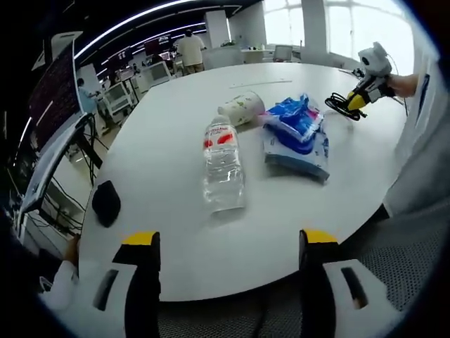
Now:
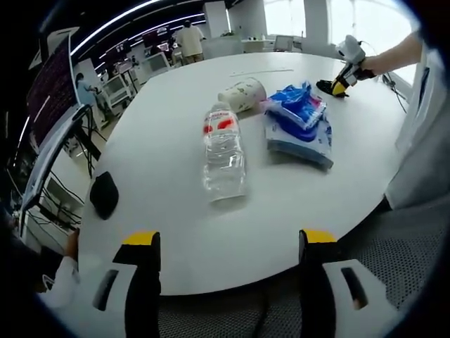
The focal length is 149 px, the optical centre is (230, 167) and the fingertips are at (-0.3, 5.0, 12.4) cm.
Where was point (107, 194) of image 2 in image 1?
[109, 203]
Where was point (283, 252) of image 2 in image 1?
[281, 259]
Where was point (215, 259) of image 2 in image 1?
[214, 267]
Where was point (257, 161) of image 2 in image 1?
[255, 174]
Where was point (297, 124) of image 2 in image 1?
[295, 137]
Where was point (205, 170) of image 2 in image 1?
[205, 183]
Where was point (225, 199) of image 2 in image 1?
[224, 211]
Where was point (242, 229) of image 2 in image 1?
[240, 238]
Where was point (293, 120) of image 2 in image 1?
[290, 133]
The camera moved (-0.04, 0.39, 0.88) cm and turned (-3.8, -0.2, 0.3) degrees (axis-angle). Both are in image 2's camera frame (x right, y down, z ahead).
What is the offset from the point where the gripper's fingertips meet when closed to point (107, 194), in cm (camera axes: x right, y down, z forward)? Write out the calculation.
Same point in image 1: (109, 203)
Lens distortion: too large to triangulate
Depth by eye ≈ 19.5 cm
Right of the camera ≈ -22.0 cm
Down from the camera ≈ 4.9 cm
From the fingertips = (right, down, depth) − fingertips = (-22.0, 4.9, 19.5) − (-0.3, 5.0, 12.4) = (-21.7, -0.1, 7.1) cm
Is that point where the fingertips would close? no
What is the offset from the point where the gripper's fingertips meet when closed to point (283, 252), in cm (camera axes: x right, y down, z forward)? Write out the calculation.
Same point in image 1: (281, 259)
Lens distortion: too large to triangulate
Depth by eye ≈ 13.2 cm
Right of the camera ≈ 5.7 cm
Down from the camera ≈ 9.0 cm
From the fingertips = (right, down, depth) − fingertips = (5.7, 9.0, 13.2) − (-0.3, 5.0, 12.4) = (6.0, 4.0, 0.8) cm
Is that point where the fingertips would close? no
